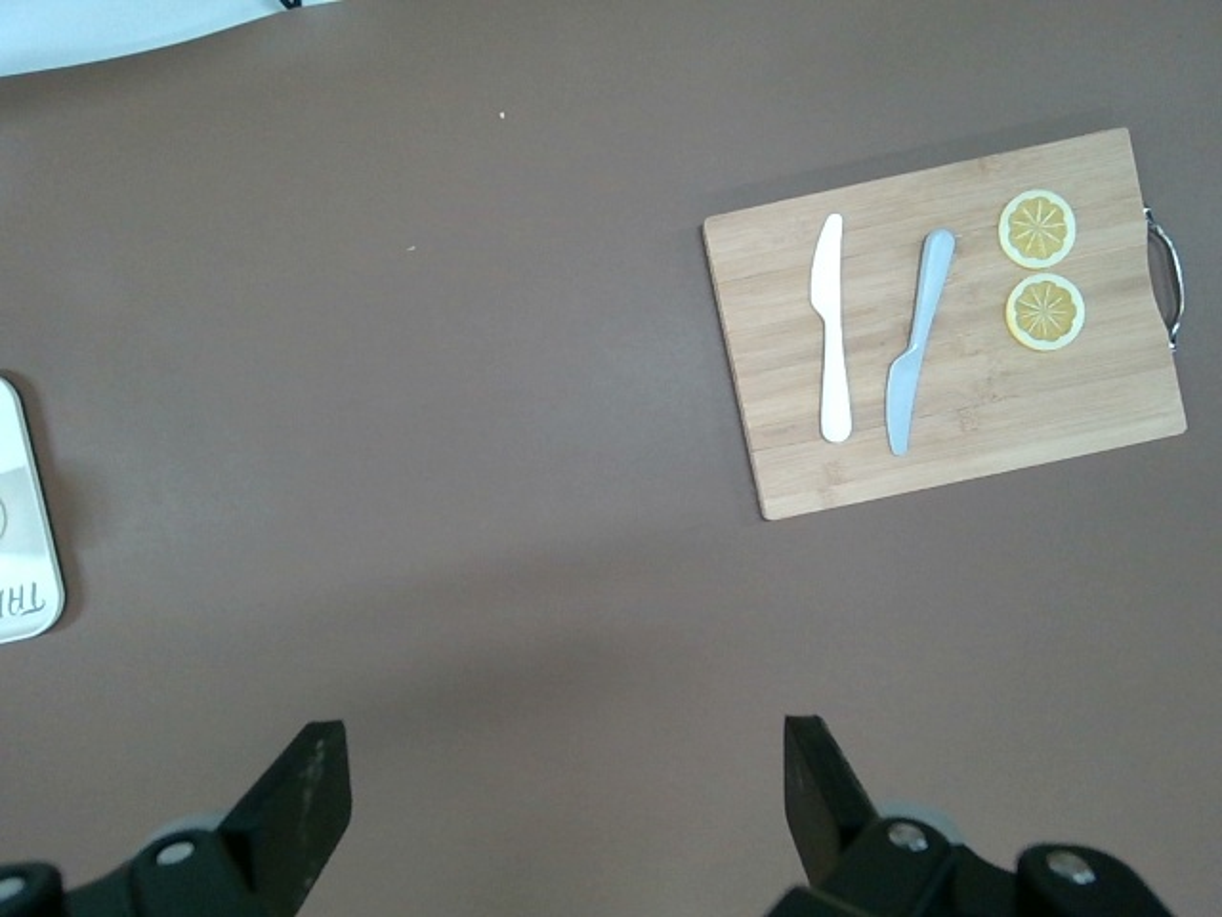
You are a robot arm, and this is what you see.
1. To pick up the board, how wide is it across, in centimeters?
Roughly 33.0 cm
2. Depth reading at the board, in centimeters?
Roughly 56.5 cm
